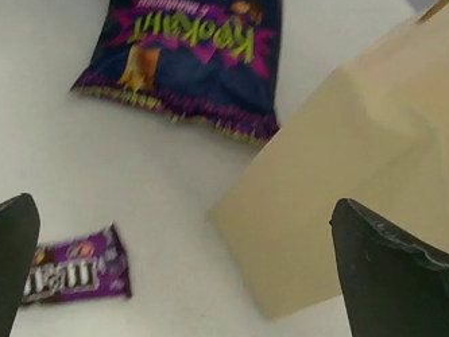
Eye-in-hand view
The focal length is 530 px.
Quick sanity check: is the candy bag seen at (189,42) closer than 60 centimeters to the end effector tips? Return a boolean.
true

